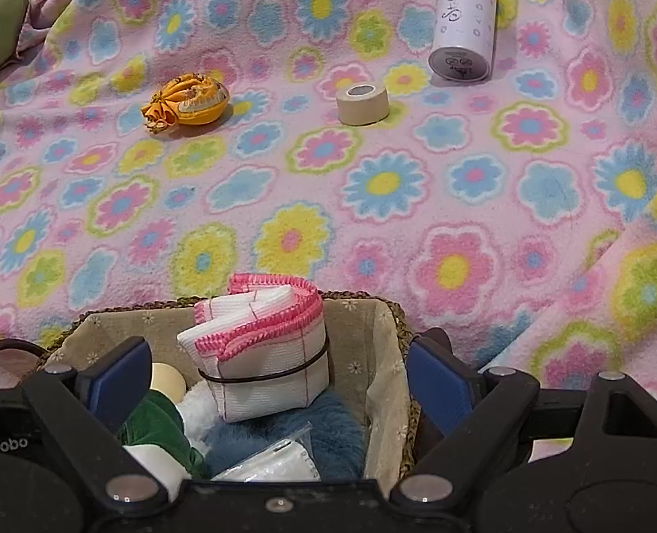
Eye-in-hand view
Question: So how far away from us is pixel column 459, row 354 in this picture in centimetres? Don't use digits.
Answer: twenty-nine centimetres

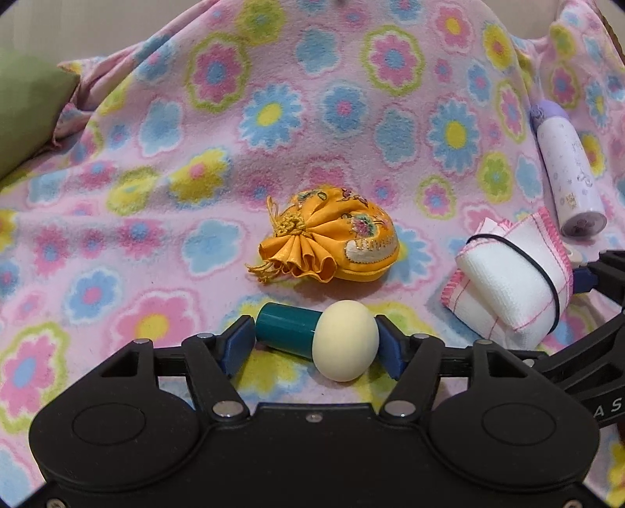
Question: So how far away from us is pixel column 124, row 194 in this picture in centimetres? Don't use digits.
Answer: twenty-one centimetres

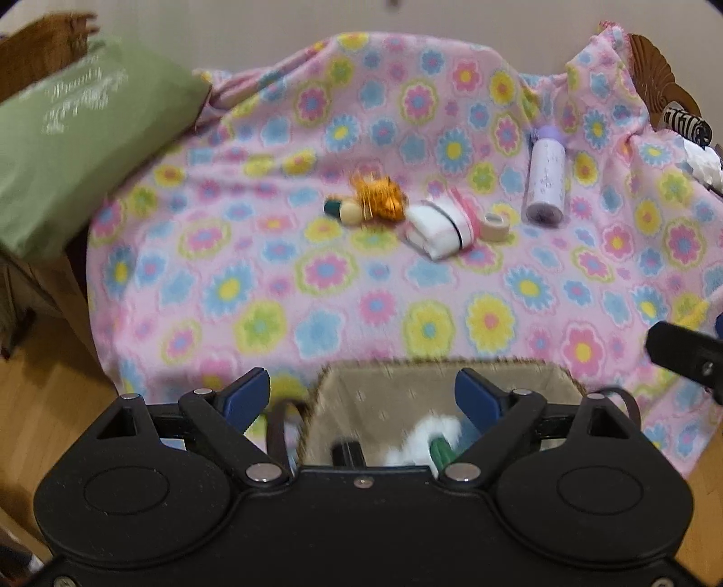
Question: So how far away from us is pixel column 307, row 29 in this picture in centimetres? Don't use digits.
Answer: forty-six centimetres

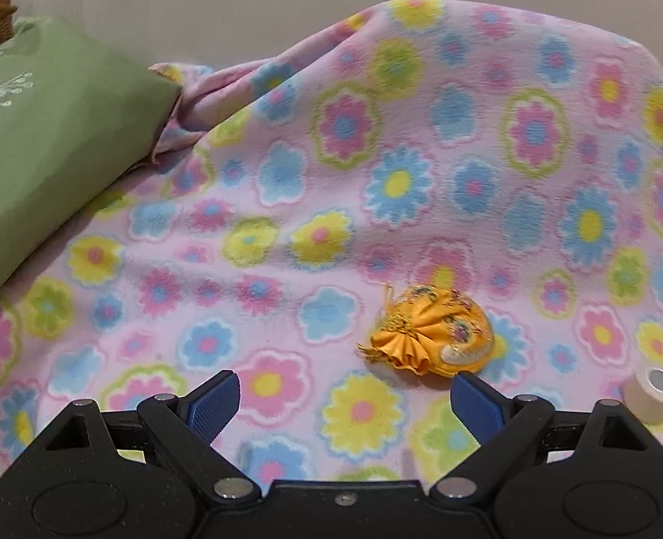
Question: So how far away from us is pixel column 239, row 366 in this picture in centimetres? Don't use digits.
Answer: twenty-seven centimetres

